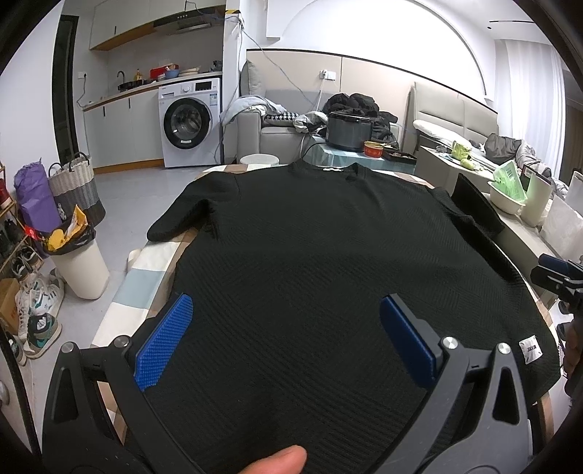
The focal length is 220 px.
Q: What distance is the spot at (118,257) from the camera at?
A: 113 centimetres
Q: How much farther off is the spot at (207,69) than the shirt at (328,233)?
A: 158 centimetres
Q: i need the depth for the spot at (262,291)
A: 32 centimetres
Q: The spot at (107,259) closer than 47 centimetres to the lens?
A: No
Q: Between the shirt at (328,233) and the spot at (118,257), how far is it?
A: 136 centimetres
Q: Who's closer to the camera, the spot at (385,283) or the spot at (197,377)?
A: The spot at (197,377)
